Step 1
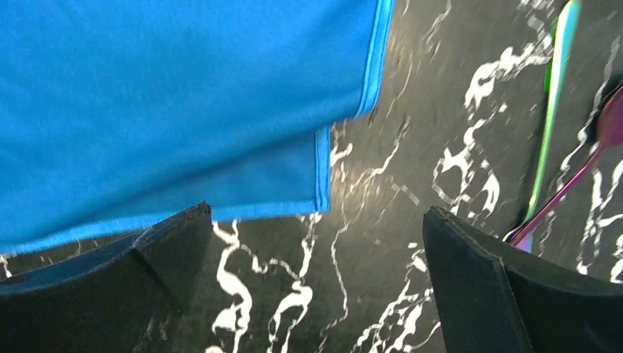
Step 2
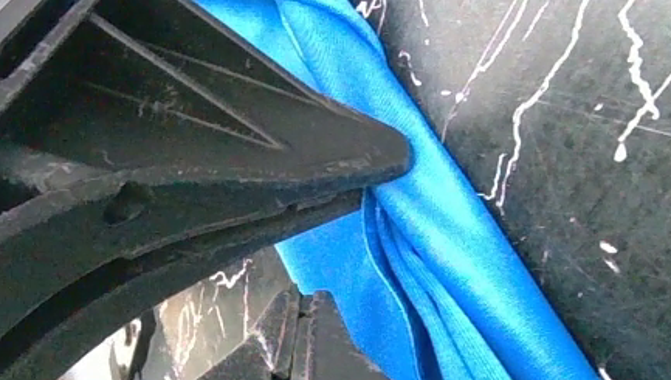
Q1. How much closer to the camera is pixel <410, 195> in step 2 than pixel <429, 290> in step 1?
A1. 11.3 cm

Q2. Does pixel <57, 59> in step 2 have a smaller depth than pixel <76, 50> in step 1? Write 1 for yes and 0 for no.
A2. 1

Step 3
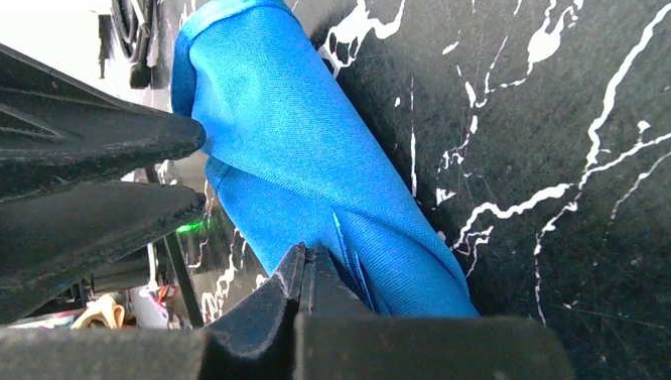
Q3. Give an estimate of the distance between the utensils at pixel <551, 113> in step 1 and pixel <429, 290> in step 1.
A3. about 14.9 cm

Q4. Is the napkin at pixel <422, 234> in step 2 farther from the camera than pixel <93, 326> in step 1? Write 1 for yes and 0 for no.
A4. 1

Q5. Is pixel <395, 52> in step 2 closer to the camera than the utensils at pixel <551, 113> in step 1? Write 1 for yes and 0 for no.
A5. 1

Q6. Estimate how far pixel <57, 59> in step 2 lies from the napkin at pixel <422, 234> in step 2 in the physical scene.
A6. about 8.5 cm

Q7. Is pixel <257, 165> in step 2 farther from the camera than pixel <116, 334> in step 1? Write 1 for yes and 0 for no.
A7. 1

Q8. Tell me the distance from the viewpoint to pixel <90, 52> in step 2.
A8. about 13.8 cm

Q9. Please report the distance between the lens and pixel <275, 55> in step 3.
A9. about 13.0 cm

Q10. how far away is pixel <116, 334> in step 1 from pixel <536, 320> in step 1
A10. about 8.6 cm

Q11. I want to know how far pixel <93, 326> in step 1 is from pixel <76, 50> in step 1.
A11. about 17.2 cm

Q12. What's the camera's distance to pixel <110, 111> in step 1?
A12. about 21.0 cm

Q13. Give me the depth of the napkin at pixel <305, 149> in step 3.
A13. about 12.0 cm

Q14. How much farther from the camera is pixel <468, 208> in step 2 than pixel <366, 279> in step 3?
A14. 4.0 cm

